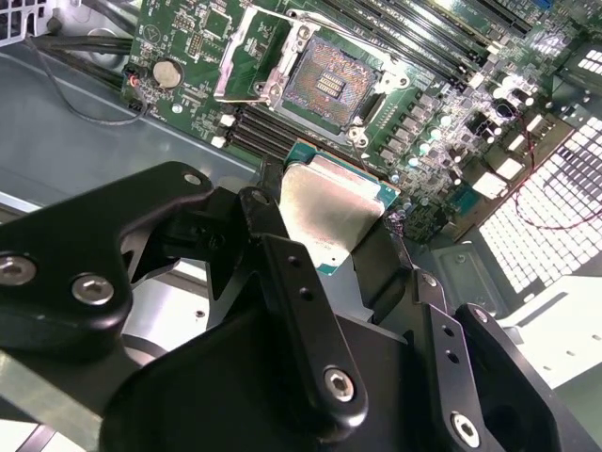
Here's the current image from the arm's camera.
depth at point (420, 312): 10 cm.
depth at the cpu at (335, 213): 14 cm.
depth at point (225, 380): 6 cm.
